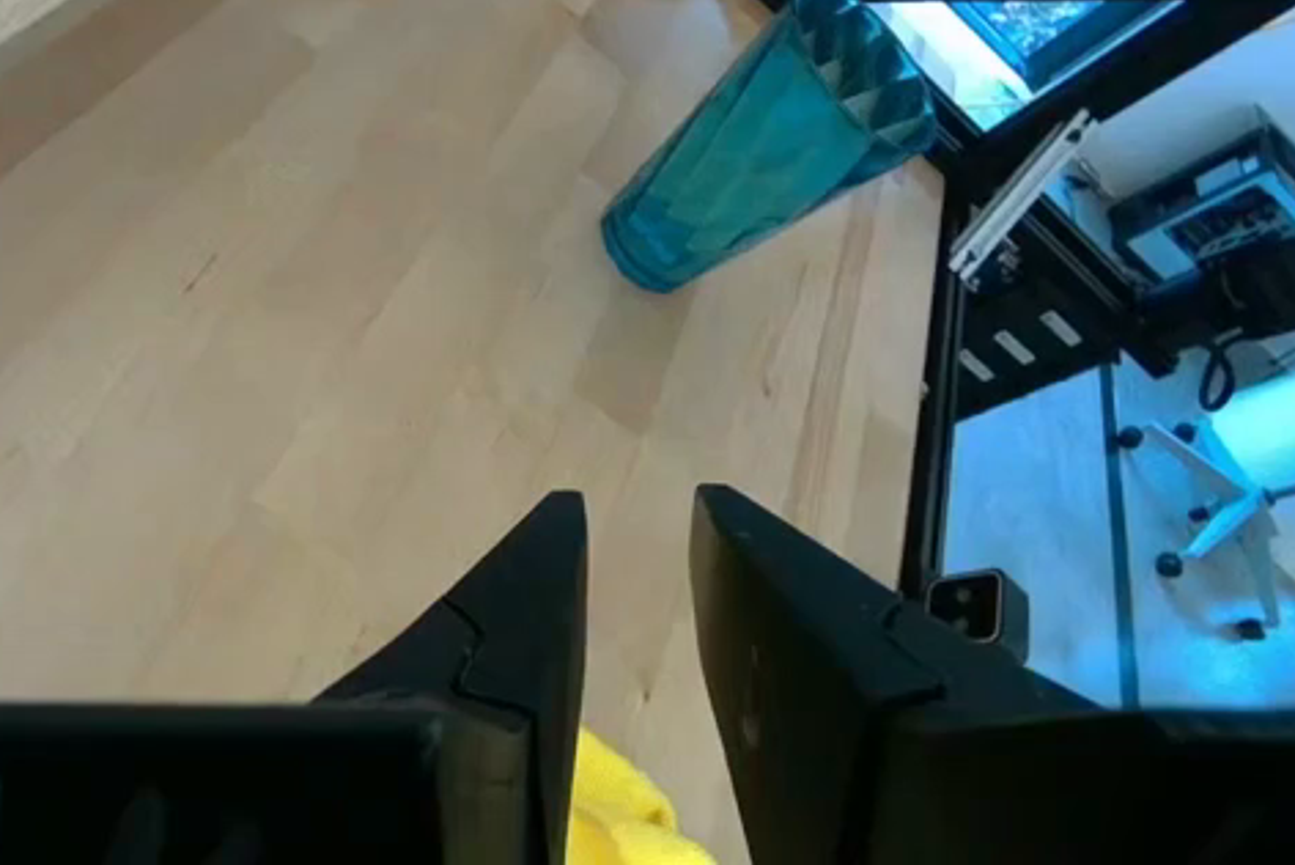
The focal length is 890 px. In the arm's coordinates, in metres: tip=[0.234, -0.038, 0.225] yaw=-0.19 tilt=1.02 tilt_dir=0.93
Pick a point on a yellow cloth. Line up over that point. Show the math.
Yellow cloth: pixel (613, 825)
Going straight down, the gripper lands at: (143, 750)
Error right in the picture ≈ 0.162 m
Error up in the picture ≈ -0.018 m
Picture right, in the arm's axes = (cos(yaw), sin(yaw)) = (cos(-0.19), sin(-0.19)) = (0.982, -0.189)
Picture up, in the arm's axes = (-sin(yaw), cos(yaw)) = (0.189, 0.982)
Move = error right · picture right + error up · picture up = 0.162 · (0.982, -0.189) + (-0.018) · (0.189, 0.982) = (0.156, -0.048) m
New position = tip + move = (0.234, -0.038) + (0.156, -0.048) = (0.390, -0.086) m
Length of the move = √(0.156² + (-0.048)²) = 0.163 m
Lined up before the move (within 0.02 m)? 0.163 ≥ 0.02, so no
